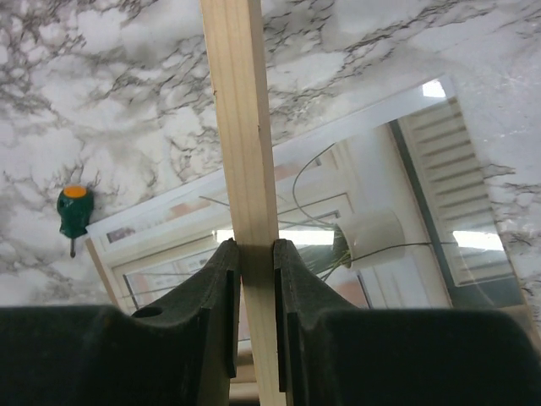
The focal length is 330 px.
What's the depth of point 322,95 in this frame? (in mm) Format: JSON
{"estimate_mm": 264}

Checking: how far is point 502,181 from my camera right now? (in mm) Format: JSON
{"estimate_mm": 230}

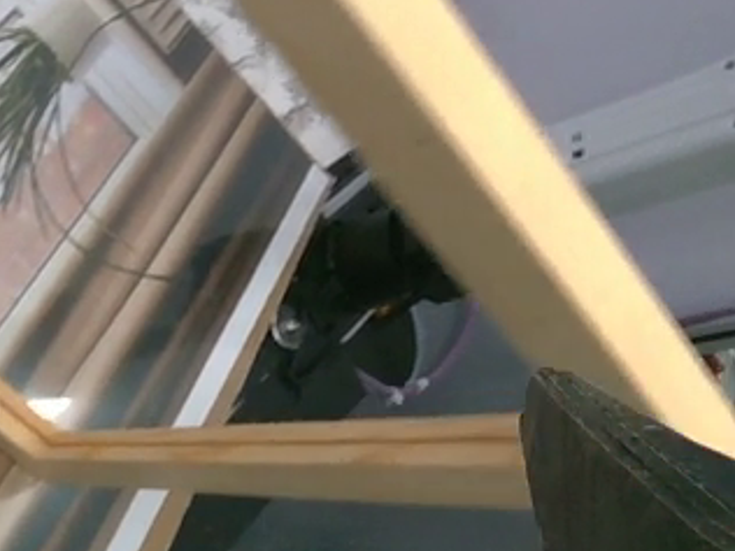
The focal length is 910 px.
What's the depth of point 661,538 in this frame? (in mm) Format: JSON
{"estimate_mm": 95}

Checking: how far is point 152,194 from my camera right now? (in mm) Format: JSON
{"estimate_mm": 535}

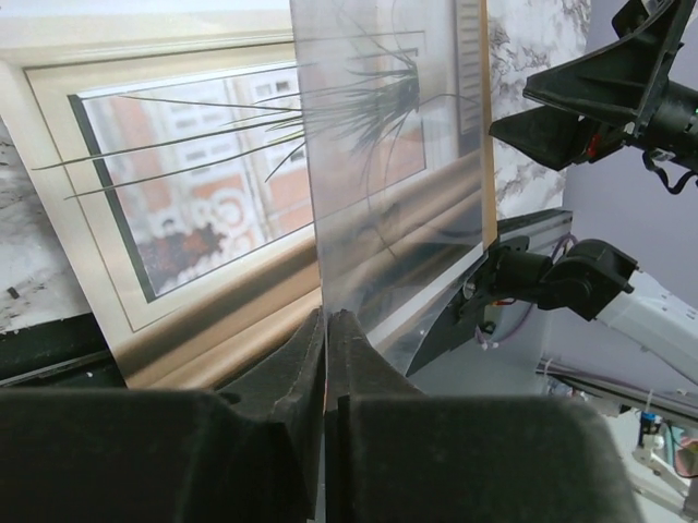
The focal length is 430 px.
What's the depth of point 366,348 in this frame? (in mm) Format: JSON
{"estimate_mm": 103}

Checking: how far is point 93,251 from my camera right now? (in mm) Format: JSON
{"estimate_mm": 200}

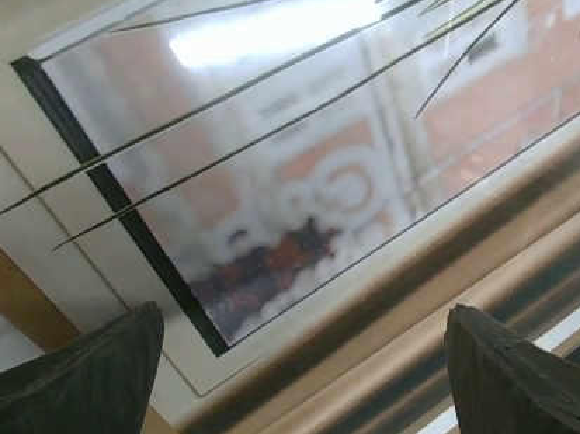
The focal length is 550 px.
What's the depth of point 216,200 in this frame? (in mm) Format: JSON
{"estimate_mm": 152}

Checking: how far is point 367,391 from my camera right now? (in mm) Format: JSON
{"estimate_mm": 220}

